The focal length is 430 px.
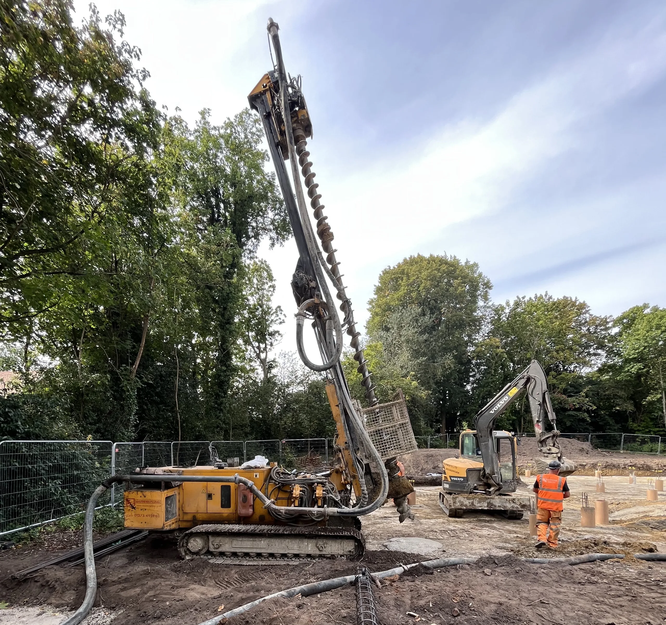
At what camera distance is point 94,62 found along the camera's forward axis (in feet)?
22.7

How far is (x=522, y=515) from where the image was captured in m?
9.62

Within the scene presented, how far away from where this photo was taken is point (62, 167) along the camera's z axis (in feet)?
23.1

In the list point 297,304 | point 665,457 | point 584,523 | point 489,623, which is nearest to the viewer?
point 489,623

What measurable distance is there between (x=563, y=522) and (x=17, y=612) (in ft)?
31.7

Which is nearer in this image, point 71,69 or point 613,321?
point 71,69

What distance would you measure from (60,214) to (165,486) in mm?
4758

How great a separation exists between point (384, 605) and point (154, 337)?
47.7 ft

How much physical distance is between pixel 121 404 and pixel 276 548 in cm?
974

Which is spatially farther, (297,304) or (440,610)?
(297,304)

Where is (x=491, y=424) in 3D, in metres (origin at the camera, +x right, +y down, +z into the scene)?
(3.48, 2.46, 9.52)

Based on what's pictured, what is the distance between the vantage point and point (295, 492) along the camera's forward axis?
6.39 metres

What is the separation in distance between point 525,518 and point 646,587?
210 inches

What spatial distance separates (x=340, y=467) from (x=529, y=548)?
3346mm

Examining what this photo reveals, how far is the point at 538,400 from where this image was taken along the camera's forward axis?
8.88 m

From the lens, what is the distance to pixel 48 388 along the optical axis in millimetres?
12109

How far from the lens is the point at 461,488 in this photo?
984cm

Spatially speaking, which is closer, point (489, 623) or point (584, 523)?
point (489, 623)

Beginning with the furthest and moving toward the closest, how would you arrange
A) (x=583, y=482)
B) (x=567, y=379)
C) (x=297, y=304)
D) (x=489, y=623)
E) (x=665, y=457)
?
(x=567, y=379) → (x=665, y=457) → (x=583, y=482) → (x=297, y=304) → (x=489, y=623)

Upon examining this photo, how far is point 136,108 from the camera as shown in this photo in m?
8.02

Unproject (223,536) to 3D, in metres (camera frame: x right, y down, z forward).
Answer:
(-1.51, 3.09, 5.99)

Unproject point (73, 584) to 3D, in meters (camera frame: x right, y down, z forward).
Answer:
(-3.07, 3.22, 5.13)

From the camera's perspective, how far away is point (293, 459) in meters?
18.4
